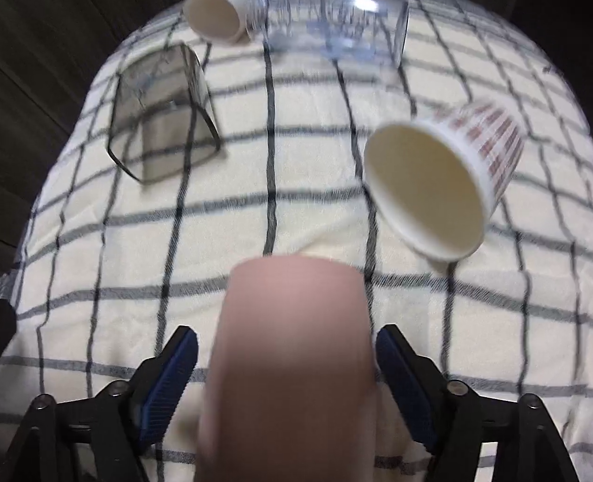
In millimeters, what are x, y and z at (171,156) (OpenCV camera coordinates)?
(-90, -62, 191)

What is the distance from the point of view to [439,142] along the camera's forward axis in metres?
0.099

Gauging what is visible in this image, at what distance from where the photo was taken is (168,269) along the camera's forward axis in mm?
164

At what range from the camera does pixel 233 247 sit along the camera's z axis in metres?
0.165

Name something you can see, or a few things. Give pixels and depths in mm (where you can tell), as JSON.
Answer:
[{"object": "patterned paper cup", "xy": [442, 180], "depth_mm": 111}, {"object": "white cup", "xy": [221, 7]}, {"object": "checked cloth", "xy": [272, 221], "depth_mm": 169}, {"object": "clear jar", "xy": [339, 23]}, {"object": "smoky square tumbler", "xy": [163, 115]}, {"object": "pink cup", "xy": [290, 380]}]

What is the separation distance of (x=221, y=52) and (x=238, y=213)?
0.181 m

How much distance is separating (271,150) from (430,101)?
0.132m

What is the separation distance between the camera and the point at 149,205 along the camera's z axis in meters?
0.181

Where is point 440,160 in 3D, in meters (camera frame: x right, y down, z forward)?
(0.059, -0.033, 0.104)

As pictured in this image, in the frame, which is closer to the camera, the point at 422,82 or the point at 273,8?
the point at 273,8

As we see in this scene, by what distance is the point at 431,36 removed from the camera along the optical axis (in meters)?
0.221

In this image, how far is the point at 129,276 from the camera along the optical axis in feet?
0.540

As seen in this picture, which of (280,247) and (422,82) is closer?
(280,247)

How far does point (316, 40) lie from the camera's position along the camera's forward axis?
21.8cm

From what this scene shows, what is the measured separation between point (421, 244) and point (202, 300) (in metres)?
0.127

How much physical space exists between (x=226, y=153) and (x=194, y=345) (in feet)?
0.434

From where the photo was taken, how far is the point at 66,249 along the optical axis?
17.6 cm

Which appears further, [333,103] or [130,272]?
[333,103]
